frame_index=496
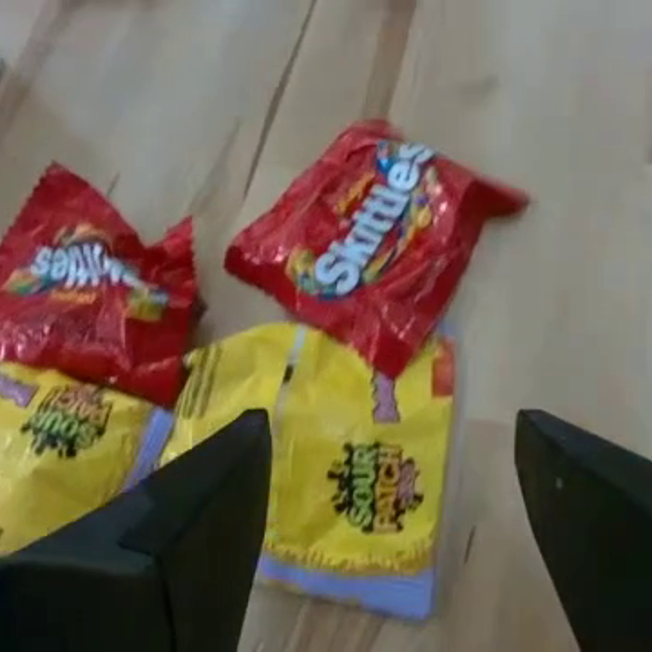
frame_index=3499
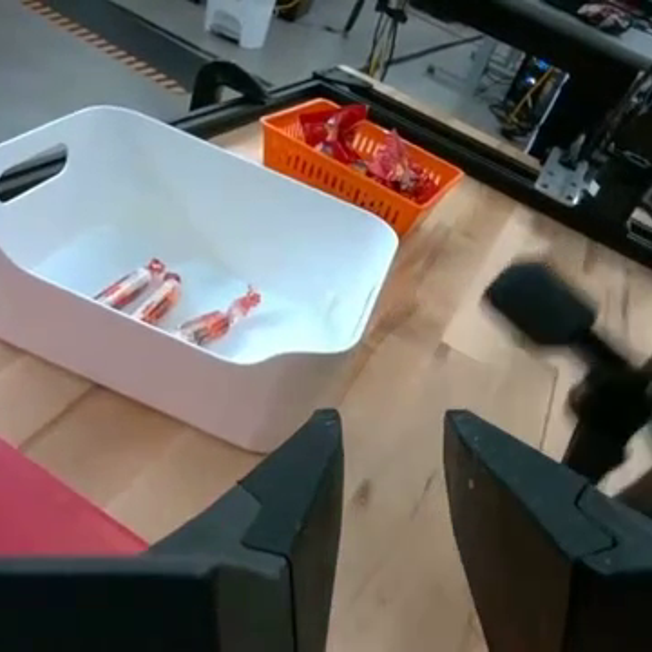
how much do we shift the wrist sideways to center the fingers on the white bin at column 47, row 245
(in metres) left 0.179
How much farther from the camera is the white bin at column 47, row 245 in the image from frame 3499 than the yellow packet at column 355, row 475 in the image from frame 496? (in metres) 0.181
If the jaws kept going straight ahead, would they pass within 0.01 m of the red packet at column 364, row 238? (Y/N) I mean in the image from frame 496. N.
